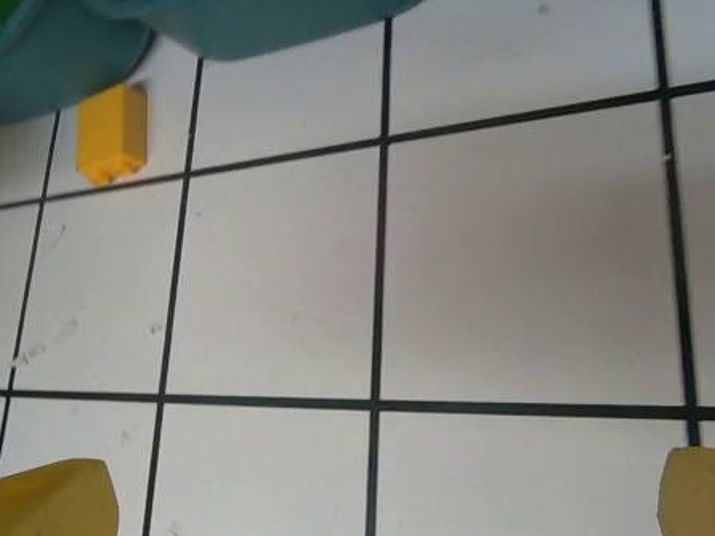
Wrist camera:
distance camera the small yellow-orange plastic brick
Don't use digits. Thirty centimetres.
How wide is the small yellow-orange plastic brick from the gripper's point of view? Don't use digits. Four centimetres.
